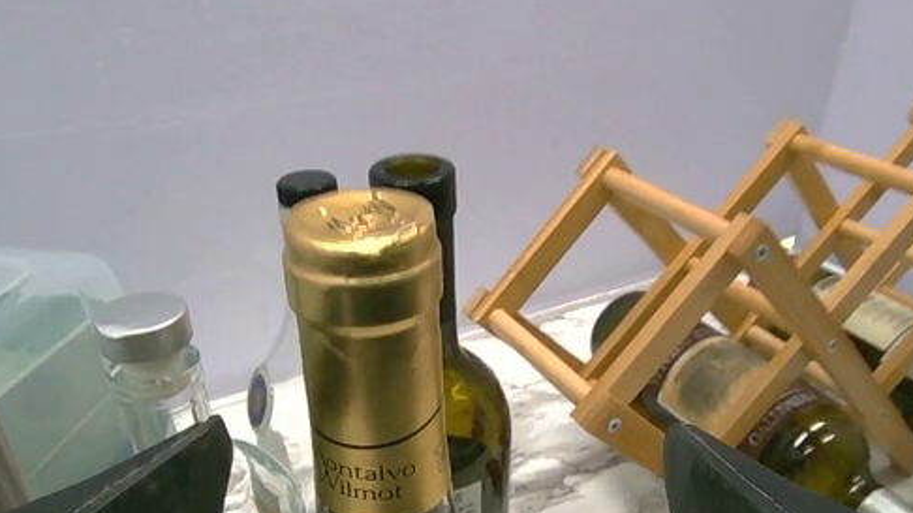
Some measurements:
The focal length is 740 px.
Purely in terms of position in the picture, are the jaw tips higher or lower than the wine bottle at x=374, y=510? higher
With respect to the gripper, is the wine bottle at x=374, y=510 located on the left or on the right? left
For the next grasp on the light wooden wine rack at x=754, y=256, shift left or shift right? right
